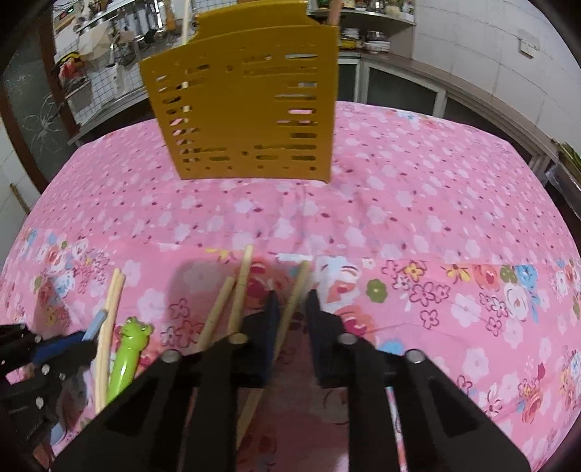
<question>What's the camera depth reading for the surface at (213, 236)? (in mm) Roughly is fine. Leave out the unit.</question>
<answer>156</answer>
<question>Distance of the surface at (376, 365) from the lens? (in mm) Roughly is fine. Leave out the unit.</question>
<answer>63</answer>
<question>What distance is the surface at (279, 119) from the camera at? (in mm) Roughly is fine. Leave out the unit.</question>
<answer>149</answer>
